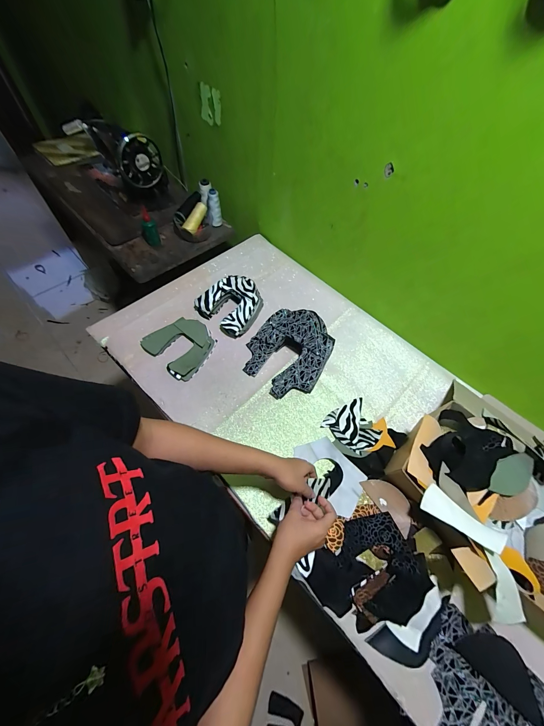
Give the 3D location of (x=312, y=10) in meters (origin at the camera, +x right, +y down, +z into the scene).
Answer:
(0.074, -0.639, 0.483)

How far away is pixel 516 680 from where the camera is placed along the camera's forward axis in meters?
0.423

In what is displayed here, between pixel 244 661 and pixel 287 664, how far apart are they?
1005 mm

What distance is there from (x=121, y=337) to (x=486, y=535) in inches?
32.87

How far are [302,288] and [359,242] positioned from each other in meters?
0.204

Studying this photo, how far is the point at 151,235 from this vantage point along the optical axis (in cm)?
85.5

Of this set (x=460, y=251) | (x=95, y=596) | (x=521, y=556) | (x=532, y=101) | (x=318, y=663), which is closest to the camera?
(x=95, y=596)

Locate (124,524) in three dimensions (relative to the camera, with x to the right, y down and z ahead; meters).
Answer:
(-0.102, 0.111, 0.183)

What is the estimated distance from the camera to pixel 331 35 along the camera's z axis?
0.500m

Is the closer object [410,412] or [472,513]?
[472,513]

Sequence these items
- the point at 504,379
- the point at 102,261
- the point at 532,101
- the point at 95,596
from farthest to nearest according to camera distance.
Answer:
the point at 102,261 > the point at 504,379 > the point at 532,101 > the point at 95,596

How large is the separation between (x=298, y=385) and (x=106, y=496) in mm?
489

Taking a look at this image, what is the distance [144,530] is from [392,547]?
0.459m

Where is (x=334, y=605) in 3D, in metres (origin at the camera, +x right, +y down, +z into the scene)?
(0.107, 0.413, 0.453)

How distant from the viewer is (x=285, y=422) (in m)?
0.616

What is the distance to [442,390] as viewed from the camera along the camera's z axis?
2.218ft

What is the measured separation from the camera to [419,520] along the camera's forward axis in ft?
1.592

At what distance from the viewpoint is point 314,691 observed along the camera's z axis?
2.969 feet

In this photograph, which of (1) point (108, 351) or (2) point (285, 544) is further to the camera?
(1) point (108, 351)

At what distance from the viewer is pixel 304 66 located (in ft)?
1.896

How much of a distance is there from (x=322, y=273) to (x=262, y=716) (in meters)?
1.485

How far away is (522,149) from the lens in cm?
40.3

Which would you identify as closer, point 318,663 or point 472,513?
point 472,513
